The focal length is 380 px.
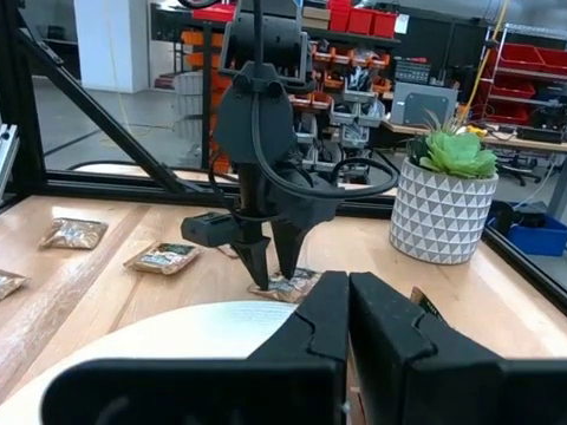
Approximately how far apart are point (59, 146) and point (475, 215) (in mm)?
3411

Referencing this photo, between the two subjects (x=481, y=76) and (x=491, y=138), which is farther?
(x=481, y=76)

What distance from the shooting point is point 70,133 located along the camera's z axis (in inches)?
136.89

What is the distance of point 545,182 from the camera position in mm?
3298

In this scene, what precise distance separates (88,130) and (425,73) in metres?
3.183

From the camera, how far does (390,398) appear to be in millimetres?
66

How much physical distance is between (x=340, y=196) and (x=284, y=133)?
0.267 ft

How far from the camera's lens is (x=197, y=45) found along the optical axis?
2.418 meters

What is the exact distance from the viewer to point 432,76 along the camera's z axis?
11.780 ft

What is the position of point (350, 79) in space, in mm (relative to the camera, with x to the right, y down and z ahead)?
(362, -714, 2022)

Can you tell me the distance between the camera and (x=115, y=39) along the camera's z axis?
15.102 feet

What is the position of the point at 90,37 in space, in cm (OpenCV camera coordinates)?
(-223.8, -204.2, 455.8)

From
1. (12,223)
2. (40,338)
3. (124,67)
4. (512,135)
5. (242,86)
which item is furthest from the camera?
(124,67)

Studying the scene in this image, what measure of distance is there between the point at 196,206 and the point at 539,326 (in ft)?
1.642

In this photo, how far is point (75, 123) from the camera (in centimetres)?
378.7

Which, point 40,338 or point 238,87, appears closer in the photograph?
point 238,87

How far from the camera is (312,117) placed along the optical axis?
2143 mm

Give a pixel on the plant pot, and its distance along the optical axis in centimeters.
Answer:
(441,211), 49.1 centimeters
